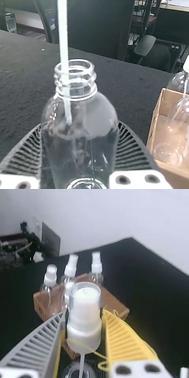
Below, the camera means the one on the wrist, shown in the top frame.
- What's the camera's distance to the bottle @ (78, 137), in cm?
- 10 cm
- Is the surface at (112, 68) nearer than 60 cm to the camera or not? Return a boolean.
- true
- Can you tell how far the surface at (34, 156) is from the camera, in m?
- 0.09 m
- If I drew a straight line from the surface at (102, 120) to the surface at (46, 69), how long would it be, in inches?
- 12 in
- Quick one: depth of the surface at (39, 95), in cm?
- 32 cm
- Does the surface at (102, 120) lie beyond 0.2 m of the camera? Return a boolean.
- false
